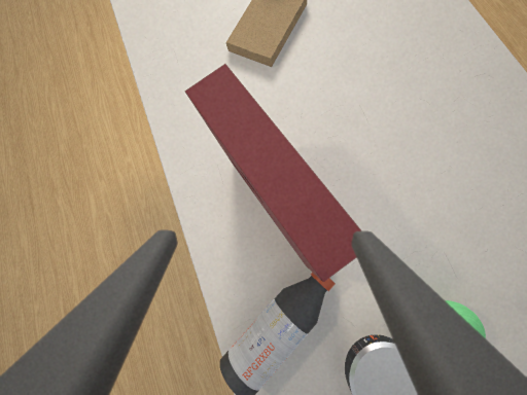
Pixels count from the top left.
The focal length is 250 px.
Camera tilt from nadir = 14 deg
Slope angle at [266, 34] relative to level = 0 deg
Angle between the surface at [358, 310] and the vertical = 90 deg
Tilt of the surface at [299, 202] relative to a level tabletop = 0 deg
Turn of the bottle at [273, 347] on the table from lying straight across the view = 47 deg
